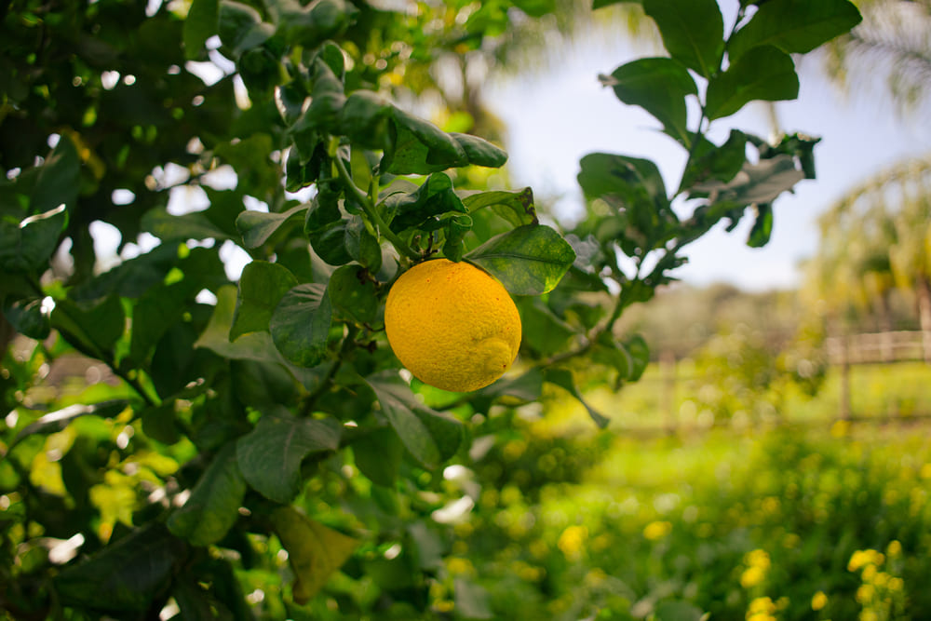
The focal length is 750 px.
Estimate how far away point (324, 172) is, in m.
0.355
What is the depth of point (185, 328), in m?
0.615
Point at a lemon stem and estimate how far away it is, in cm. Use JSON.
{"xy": [372, 210], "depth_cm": 36.3}
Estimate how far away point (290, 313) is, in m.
0.392
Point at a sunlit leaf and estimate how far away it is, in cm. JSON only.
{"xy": [525, 259], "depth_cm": 41.1}
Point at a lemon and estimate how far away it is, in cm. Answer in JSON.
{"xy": [452, 325], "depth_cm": 37.4}
